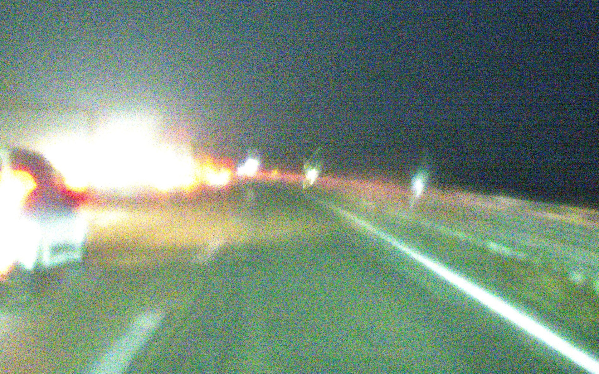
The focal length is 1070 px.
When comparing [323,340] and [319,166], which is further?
[319,166]

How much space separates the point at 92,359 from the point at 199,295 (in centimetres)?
395

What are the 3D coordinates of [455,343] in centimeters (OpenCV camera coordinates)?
(137, 139, 931)

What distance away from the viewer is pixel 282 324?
413 inches

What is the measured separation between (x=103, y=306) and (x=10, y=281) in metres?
1.17

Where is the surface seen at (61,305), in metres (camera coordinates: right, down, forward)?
(-2.57, 1.33, 11.63)

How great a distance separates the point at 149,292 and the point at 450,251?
7.70m

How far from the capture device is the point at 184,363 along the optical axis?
8.43m

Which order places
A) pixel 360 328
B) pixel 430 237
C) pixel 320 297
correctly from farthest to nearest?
pixel 430 237 > pixel 320 297 > pixel 360 328

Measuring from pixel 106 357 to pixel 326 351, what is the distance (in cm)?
181

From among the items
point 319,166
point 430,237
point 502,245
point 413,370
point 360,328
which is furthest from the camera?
point 319,166

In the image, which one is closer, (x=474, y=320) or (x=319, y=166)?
(x=474, y=320)

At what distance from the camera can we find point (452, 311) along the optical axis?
11.6m

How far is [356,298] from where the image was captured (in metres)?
12.7

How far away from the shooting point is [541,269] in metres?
14.4

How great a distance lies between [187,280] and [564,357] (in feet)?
21.4

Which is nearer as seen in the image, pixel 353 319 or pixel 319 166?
pixel 353 319

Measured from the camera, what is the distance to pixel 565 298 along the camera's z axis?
1185cm

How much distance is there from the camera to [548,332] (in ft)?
33.0

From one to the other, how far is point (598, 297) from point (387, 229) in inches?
576

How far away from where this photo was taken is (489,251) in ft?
58.3

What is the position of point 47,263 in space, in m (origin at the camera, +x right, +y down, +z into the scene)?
(-3.07, 0.98, 13.14)

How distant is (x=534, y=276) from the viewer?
43.2 ft
